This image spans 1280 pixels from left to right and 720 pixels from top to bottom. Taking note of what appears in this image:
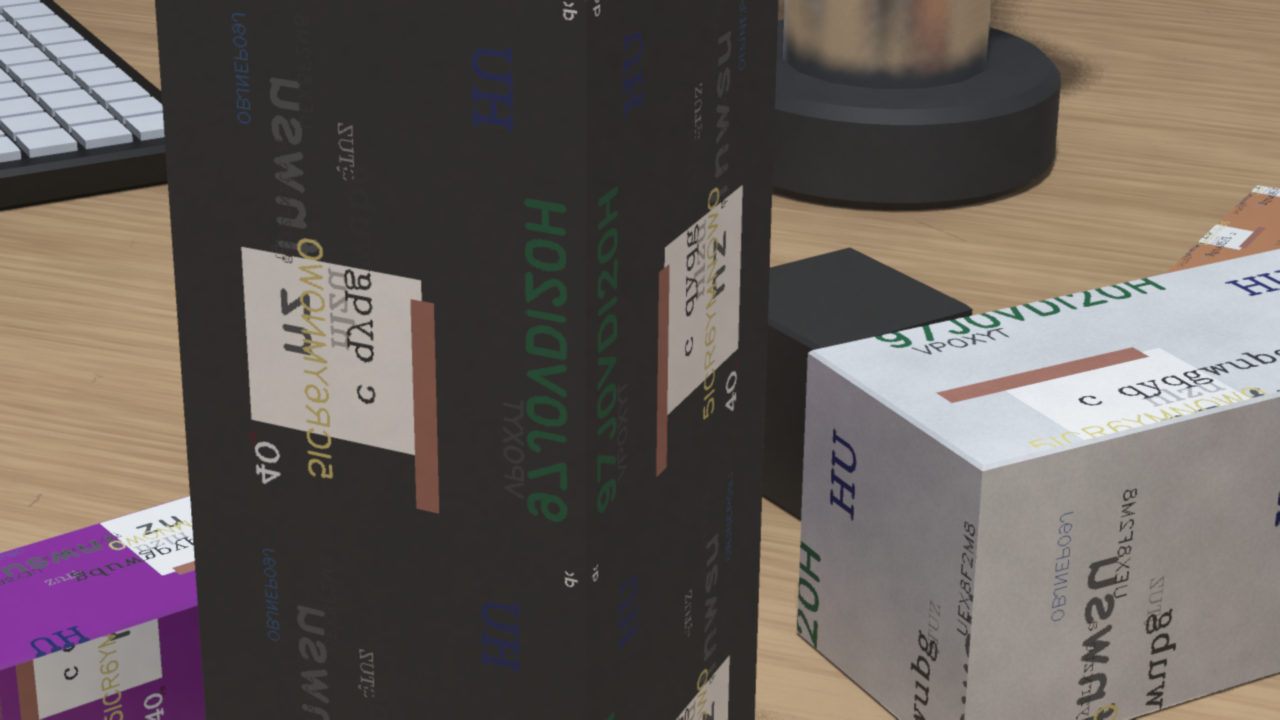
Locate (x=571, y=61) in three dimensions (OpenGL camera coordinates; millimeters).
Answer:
(-10, 42, -355)

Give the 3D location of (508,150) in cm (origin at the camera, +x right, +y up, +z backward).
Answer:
(-1.9, 3.0, -36.5)

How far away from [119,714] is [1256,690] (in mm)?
247

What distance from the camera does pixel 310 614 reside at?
16.30 inches

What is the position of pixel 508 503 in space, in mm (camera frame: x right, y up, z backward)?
(-20, -22, -388)

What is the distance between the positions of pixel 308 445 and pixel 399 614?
3.1cm

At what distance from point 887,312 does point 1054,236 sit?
20.1 cm

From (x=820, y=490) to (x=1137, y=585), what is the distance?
2.84 inches

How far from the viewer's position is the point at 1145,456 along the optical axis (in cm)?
51.8

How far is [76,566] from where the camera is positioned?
522 mm

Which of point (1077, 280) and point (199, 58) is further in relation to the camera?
point (1077, 280)

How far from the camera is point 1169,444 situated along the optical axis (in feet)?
1.705

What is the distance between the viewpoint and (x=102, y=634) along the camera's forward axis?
498 millimetres

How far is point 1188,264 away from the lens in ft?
2.468

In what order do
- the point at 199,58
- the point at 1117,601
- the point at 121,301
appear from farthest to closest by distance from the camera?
the point at 121,301, the point at 1117,601, the point at 199,58

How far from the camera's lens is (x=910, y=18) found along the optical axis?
2.720ft

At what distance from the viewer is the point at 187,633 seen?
510 mm

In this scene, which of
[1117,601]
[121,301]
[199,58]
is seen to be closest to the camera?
[199,58]

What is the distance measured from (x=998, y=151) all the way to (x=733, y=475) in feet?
1.355

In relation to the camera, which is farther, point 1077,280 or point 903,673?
point 1077,280

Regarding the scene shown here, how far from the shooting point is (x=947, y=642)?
52.0 centimetres

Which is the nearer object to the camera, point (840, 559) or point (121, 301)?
point (840, 559)
